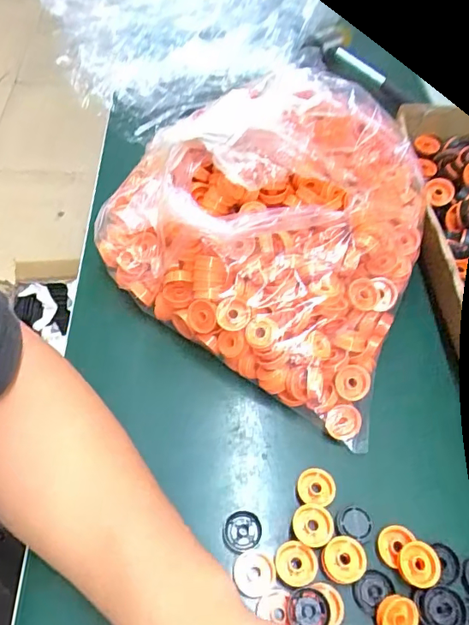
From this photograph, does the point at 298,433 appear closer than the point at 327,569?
No

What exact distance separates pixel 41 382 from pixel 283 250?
193 millimetres

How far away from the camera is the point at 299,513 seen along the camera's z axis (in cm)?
32.7

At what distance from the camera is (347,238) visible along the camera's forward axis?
1.231 ft

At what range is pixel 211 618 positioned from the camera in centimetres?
23.9

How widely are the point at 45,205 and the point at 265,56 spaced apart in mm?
1286

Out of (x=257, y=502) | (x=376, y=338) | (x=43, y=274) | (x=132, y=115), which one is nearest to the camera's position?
(x=257, y=502)

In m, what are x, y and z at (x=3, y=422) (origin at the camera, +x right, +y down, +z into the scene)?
(-0.135, 0.064, 0.287)

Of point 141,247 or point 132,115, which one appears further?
point 132,115

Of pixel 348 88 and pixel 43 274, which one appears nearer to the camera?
pixel 348 88

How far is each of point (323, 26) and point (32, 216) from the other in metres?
1.350

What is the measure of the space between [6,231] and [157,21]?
1360 mm

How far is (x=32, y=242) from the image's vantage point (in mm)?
1769

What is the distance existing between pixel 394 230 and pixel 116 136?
326 mm

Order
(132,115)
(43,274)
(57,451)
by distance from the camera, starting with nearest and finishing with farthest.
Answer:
(57,451) → (132,115) → (43,274)

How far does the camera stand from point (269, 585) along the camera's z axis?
0.306 metres

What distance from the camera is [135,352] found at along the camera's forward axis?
450 millimetres

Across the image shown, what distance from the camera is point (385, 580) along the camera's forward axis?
0.311 meters

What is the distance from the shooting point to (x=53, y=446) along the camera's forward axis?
11.41 inches

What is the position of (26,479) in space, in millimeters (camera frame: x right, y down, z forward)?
(-115, 92, 270)

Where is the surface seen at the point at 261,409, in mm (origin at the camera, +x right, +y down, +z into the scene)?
(21, 74, 375)

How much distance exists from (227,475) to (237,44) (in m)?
0.529

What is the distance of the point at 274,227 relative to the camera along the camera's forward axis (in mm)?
366
